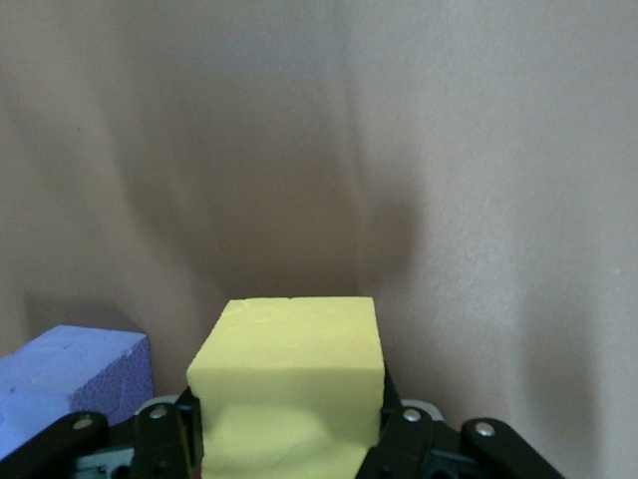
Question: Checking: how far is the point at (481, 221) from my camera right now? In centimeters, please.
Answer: around 17.4 cm

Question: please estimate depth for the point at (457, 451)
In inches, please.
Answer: around 4.1 in

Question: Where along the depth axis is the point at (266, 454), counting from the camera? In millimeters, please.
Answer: around 125 mm

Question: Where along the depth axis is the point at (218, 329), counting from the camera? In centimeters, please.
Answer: around 14.6 cm

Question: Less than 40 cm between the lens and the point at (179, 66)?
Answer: yep

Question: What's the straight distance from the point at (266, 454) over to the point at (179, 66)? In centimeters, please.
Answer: around 16.8 cm

